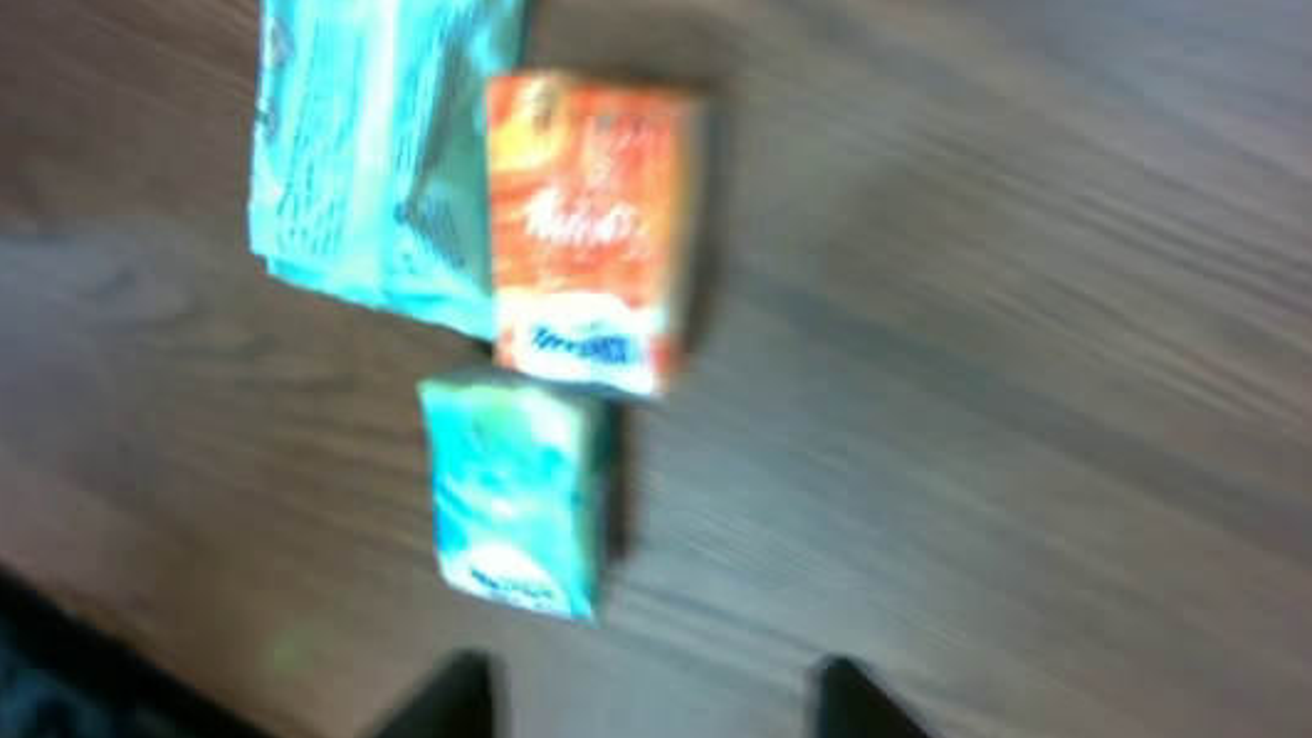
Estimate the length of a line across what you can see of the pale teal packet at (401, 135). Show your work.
Actual size ≈ 5.8 cm
Edges: (258, 119), (482, 145)
Size in the image = √((482 − 258)² + (145 − 119)²) = 226 px
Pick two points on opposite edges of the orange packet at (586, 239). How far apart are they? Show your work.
Actual size ≈ 7.2 cm
Edges: (576, 382), (598, 81)
Size in the image = √((598 − 576)² + (382 − 81)²) = 302 px
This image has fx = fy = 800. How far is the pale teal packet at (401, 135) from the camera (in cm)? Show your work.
Distance = focal length × actual size ÷ size in the image = 800 × 5.8 ÷ 226 = 20.5 cm
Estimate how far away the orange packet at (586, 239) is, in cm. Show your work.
Distance = focal length × actual size ÷ size in the image = 800 × 7.2 ÷ 302 = 19.1 cm
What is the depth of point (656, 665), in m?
0.274
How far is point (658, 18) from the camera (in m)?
0.195
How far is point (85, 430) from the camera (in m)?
0.332
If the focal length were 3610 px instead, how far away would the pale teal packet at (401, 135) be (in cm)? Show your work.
Distance = focal length × actual size ÷ size in the image = 3610 × 5.8 ÷ 226 = 92.6 cm
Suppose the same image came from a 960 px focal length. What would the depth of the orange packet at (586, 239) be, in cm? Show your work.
Distance = focal length × actual size ÷ size in the image = 960 × 7.2 ÷ 302 = 22.9 cm
